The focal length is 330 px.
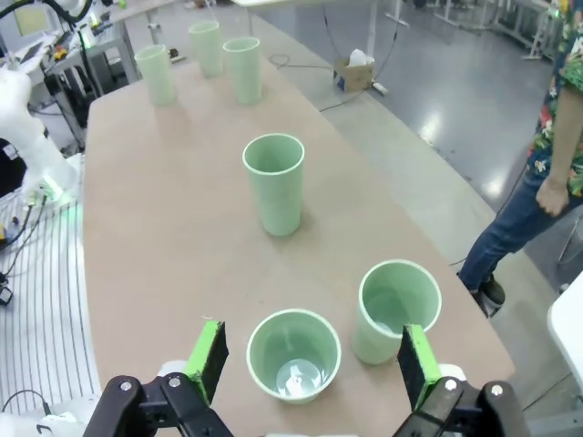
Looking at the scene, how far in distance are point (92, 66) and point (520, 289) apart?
2.96 m

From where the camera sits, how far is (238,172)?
66.8 cm

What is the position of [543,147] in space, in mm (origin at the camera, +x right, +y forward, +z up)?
(676, 682, 213)

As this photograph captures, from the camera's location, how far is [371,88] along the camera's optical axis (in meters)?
2.48

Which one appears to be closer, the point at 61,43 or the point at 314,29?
the point at 61,43

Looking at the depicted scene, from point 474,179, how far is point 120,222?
1.99m

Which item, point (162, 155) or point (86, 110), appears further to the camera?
point (86, 110)

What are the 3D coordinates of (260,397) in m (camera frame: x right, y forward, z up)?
(-0.043, 0.413, -0.236)

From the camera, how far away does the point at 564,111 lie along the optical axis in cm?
53.6

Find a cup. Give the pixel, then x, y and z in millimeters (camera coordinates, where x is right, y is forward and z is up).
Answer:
(292, 355), at (1, 411, -169)

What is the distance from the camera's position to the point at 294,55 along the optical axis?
289.9cm

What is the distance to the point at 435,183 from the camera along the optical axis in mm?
1845

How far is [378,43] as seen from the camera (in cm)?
307.2

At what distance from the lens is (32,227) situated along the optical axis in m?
0.79

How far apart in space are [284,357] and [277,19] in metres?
4.29

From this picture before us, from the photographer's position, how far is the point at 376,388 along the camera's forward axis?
41.2 centimetres

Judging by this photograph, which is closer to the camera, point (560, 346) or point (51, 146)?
point (560, 346)

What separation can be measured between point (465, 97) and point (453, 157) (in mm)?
886
